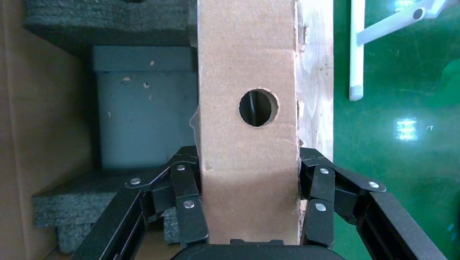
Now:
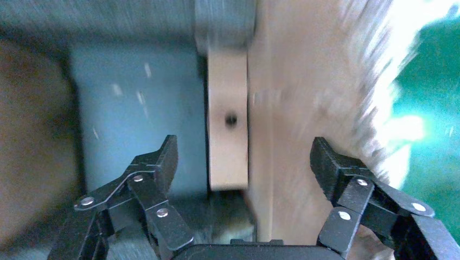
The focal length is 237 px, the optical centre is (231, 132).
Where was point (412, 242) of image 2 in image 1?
on the gripper
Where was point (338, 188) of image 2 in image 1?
on the gripper
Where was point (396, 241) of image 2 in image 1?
on the gripper
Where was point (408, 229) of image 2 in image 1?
on the gripper
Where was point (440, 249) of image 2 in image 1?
on the gripper
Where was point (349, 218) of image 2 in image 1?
on the gripper
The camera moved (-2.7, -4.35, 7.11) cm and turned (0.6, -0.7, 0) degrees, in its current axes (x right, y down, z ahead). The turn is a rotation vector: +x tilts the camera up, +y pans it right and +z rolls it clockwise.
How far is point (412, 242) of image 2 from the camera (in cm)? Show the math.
In image 1: it moves with the camera, so can't triangulate
Depth by eye ≈ 8.6 cm
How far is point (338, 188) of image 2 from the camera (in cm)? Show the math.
In image 1: it moves with the camera, so can't triangulate
Depth by eye ≈ 11.8 cm
